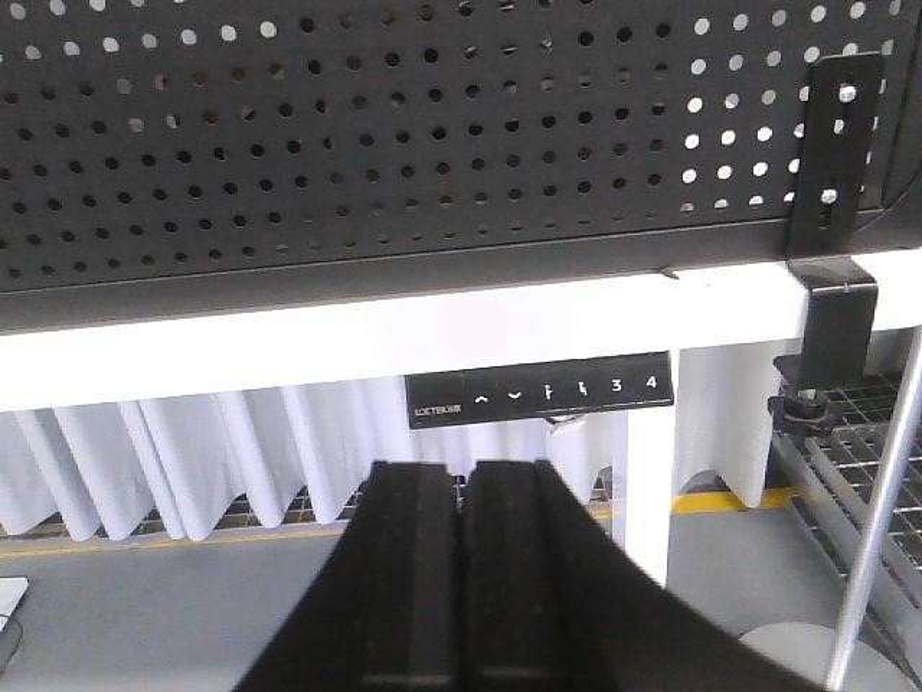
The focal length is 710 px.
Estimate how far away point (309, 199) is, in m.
0.33
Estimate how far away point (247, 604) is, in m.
1.25
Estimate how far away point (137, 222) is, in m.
0.33
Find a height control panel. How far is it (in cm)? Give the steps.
Position in the image: (539, 391)
Edge pixels: (406, 403), (670, 377)
Span in pixels = sqrt((670 - 406)^2 + (403 - 377)^2) = 265 px
Real span: about 12.8 cm
Distance from the camera = focal length * real span / span in pixels = 710 * 12.8 / 265 = 34.3 cm
